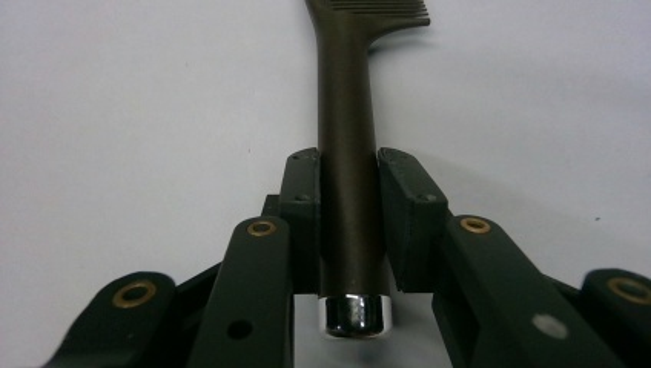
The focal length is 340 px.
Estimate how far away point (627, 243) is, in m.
0.09
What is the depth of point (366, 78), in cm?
10.9
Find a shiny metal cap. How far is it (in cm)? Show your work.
Position in the image: (353, 315)
Edges: (320, 316), (390, 316)
Apparent size = 390 - 320 = 70 px
True size ≈ 1.6 cm
Distance from the camera = focal length × true size / apparent size = 340 × 1.6 / 70 = 7.8 cm
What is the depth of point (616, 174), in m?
0.10
